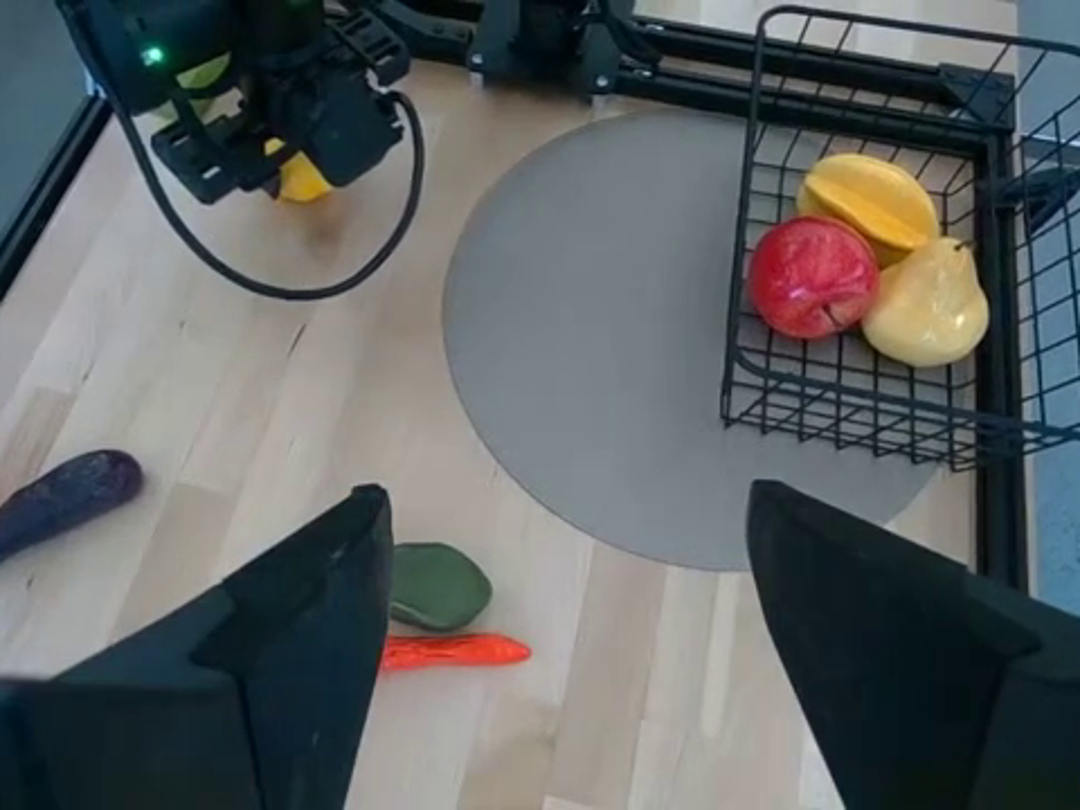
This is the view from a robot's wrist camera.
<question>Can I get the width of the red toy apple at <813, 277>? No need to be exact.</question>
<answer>Approximately 8 cm.</answer>
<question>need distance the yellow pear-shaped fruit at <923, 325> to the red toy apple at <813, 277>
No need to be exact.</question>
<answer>Somewhere around 8 cm.</answer>
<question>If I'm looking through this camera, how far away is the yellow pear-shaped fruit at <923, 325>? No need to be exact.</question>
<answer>48 cm or so.</answer>
